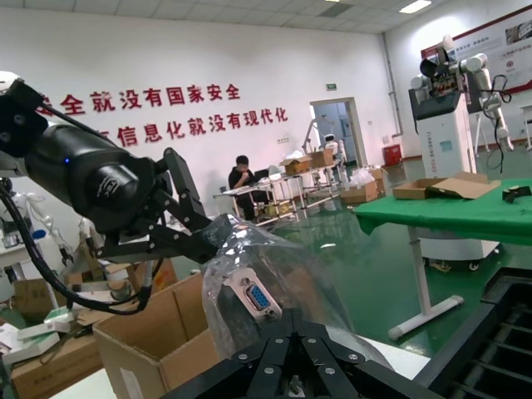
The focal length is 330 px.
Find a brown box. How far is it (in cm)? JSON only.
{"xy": [294, 166], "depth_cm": 476.8}
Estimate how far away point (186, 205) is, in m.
0.294
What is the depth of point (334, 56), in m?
6.701
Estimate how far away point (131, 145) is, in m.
4.675
